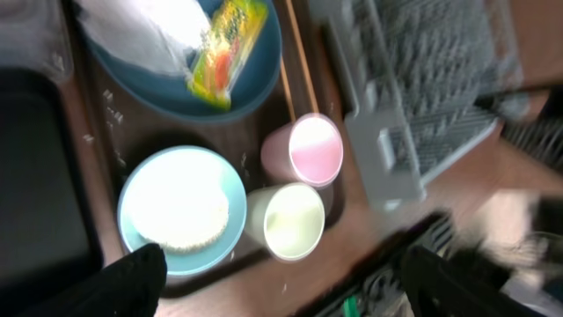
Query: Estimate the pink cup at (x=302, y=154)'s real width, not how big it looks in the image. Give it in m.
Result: 0.094 m
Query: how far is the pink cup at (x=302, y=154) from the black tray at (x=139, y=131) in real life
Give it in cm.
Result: 18.8 cm
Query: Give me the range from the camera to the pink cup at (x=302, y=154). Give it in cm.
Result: 36.5 cm
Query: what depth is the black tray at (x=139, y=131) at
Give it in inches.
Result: 11.6 in
